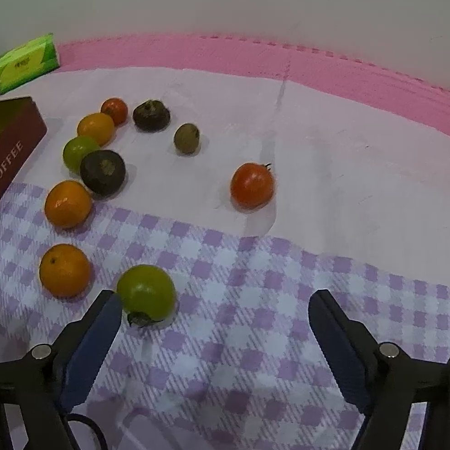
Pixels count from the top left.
Q1. I'm wondering how far the dark fruit at (102,173) is from the checked tablecloth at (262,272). Reply in plain English.
A1. approx 14.3 cm

Q2. I'm wondering how far the orange at (65,270) is from the green fruit at (78,151). Reply in plain English.
A2. approx 11.3 cm

Q3. I'm wondering how far the red tomato at (251,184) is from the green tomato at (145,292). Reply in plain English.
A3. approx 10.6 cm

